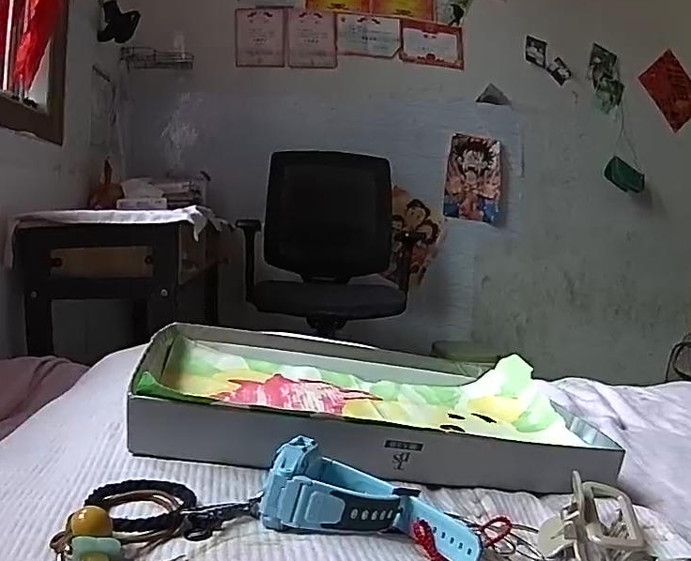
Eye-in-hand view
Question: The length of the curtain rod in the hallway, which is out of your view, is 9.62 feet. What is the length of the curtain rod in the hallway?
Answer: The curtain rod in the hallway is 9.62 feet long.

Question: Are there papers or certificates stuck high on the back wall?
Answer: Yes, there are.

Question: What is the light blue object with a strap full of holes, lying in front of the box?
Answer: A wristwatch

Question: Of the blue watch located at (338, 498) and the spot at pixel (483, 43), which has the smaller depth?
Answer: blue watch located at (338, 498)

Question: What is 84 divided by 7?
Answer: It is 12.

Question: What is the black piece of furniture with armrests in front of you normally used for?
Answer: It is normally used for sitting on, such as at a desk.

